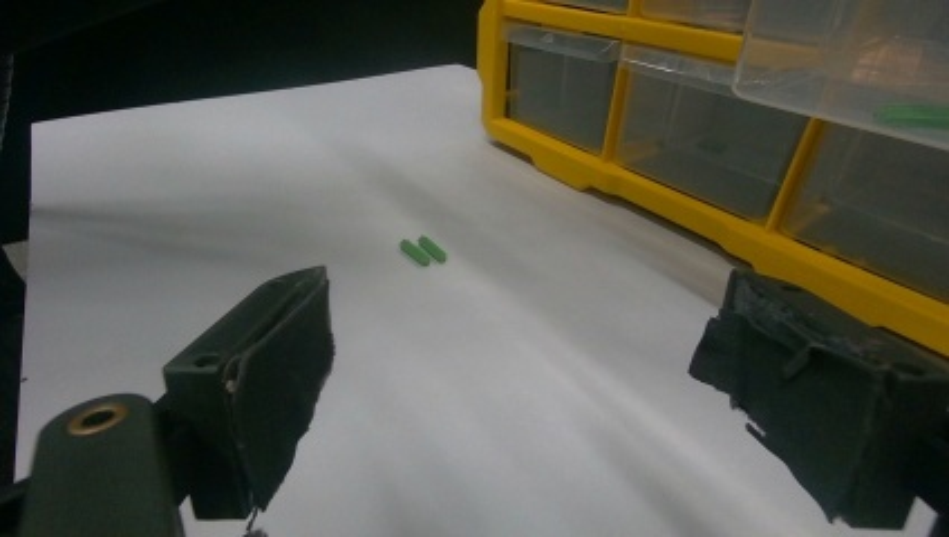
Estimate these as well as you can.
Input: For the organiser @ (706, 142), is its width over 0.05 m? Yes or no?
Output: yes
Input: what's the real distance the organizer @ (786, 184) to the organiser @ (706, 142)
[m] Just the number.
Output: 0.053
